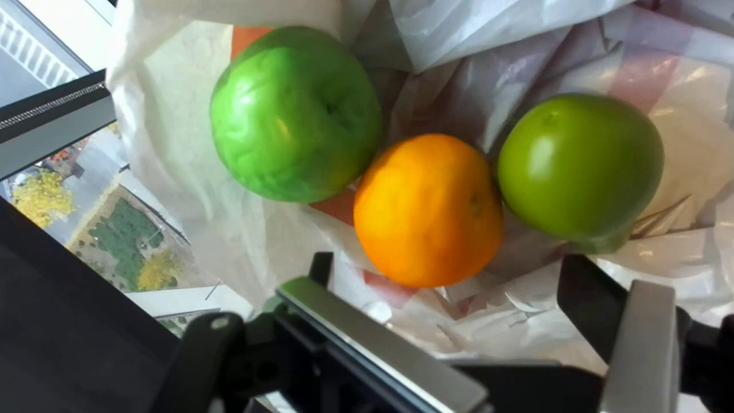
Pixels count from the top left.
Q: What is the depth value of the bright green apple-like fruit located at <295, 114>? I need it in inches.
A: Maybe 6.0 inches.
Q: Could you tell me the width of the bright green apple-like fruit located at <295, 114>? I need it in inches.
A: About 2.6 inches, judging by the image.
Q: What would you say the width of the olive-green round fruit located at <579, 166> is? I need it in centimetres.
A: 5.9 centimetres, roughly.
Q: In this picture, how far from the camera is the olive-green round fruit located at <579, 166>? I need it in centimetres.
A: It's about 15.5 centimetres away.
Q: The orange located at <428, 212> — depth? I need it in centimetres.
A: Estimated at 16.4 centimetres.
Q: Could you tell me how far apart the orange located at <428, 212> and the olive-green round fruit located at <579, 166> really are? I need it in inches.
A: About 2.3 inches apart.
